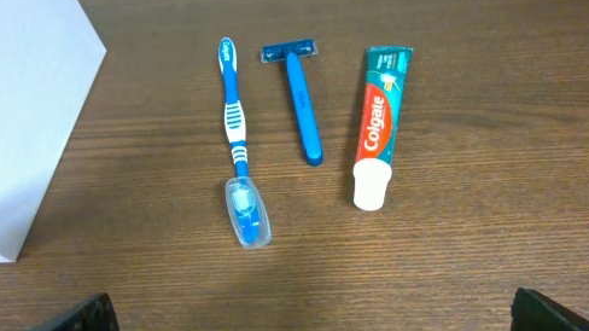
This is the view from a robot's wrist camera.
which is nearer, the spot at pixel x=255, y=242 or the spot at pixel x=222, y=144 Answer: The spot at pixel x=255, y=242
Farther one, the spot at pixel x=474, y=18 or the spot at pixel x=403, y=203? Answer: The spot at pixel x=474, y=18
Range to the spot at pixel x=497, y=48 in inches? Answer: About 11.7 in
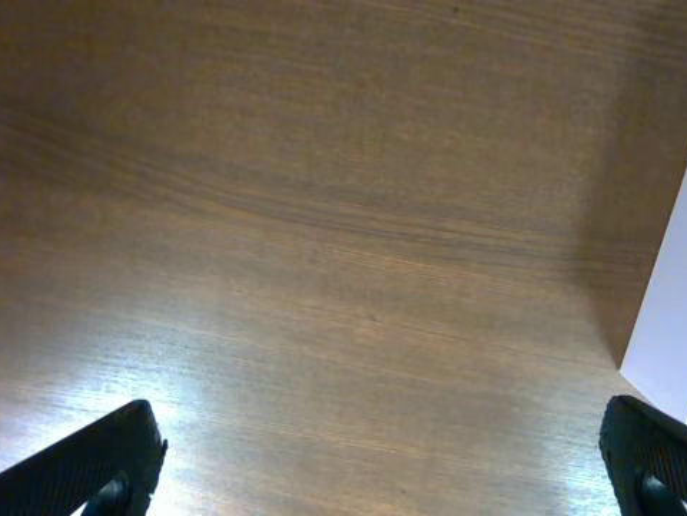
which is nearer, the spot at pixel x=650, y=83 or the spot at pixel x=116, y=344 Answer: The spot at pixel x=650, y=83
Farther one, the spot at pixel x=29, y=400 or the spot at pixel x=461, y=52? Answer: The spot at pixel x=29, y=400
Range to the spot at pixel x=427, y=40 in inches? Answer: About 13.4 in
